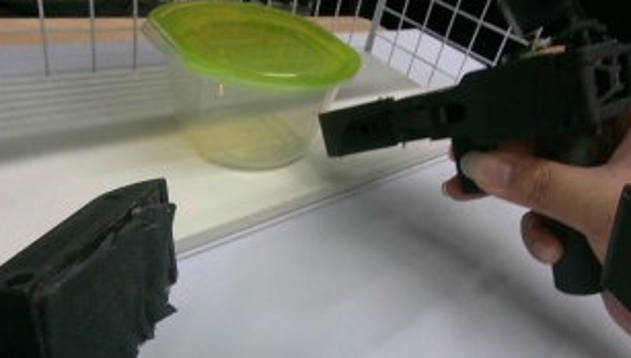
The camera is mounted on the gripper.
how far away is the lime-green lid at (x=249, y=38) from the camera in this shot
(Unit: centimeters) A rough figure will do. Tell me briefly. Close to 25 centimeters.
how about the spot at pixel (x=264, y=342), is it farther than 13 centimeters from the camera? Yes
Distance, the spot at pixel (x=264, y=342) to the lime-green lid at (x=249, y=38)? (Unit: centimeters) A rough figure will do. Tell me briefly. About 16 centimeters.
